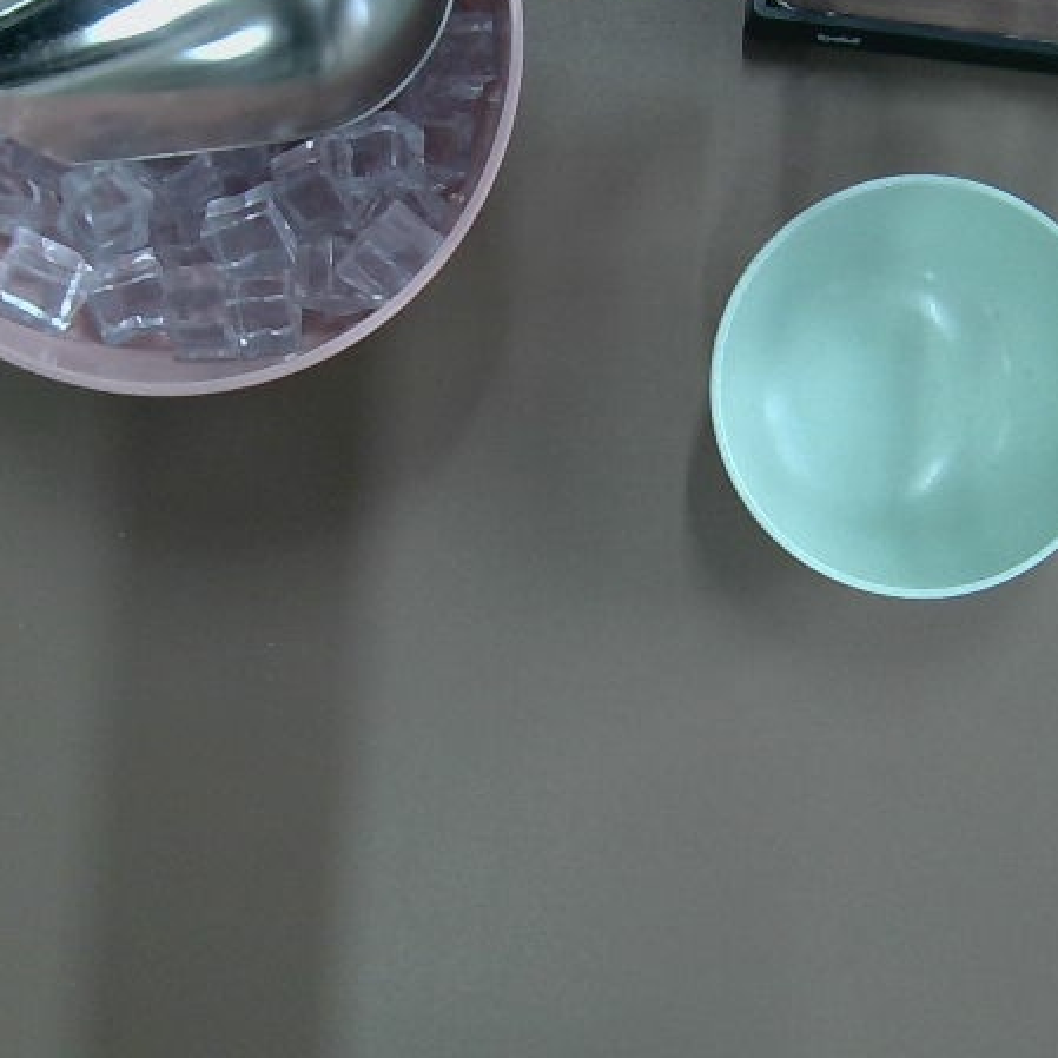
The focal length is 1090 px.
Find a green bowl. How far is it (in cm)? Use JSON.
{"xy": [920, 380], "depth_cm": 39.7}
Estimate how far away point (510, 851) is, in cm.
40.2
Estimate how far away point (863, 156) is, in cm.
40.5
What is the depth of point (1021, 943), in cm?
40.7
